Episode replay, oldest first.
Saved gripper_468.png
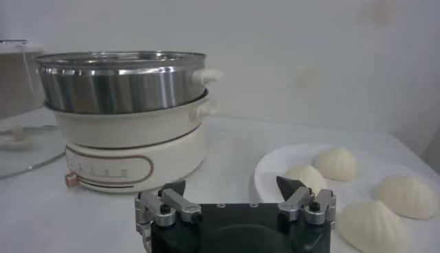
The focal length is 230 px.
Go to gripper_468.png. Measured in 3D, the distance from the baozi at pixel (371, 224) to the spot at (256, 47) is 542 millimeters.
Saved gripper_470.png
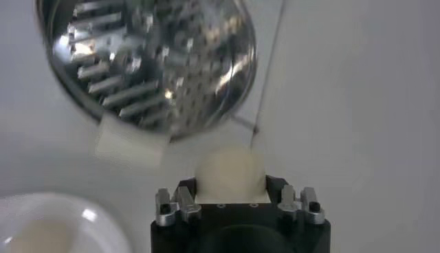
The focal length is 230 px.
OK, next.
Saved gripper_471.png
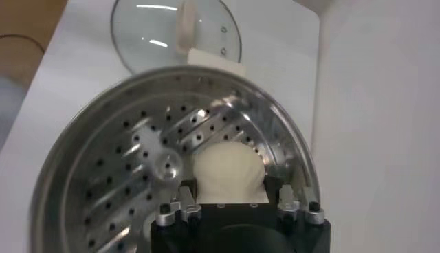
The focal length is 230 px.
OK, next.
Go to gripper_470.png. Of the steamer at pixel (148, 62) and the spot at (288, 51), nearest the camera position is the steamer at pixel (148, 62).
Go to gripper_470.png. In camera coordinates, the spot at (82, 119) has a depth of 431 millimeters.
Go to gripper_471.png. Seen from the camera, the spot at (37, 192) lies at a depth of 184 millimeters.
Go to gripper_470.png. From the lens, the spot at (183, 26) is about 395 millimeters away.
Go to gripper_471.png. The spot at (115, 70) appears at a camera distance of 436 millimeters.
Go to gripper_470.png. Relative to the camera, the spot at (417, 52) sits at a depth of 364 millimeters.
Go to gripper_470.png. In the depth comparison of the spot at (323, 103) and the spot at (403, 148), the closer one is the spot at (403, 148).
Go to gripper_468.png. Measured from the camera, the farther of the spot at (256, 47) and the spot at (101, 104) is the spot at (256, 47).
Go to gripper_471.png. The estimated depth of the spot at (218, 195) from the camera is 217 millimeters.
